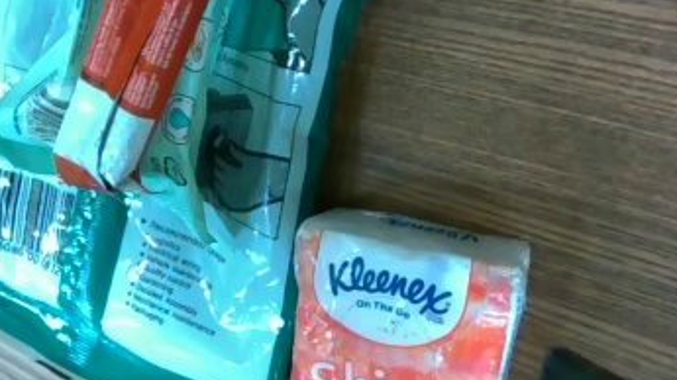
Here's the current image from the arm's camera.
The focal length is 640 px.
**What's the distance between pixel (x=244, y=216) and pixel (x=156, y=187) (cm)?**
Around 3.2 centimeters

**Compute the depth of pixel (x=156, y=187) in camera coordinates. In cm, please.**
Around 15.9 centimeters

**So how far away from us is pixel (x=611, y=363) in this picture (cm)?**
Around 17.4 centimeters

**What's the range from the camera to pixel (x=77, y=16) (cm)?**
Around 14.5 centimeters

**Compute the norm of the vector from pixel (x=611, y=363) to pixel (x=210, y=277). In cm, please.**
Around 10.9 centimeters

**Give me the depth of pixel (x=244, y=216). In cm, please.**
Around 18.2 centimeters

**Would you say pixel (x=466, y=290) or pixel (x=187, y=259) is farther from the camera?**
Pixel (x=187, y=259)

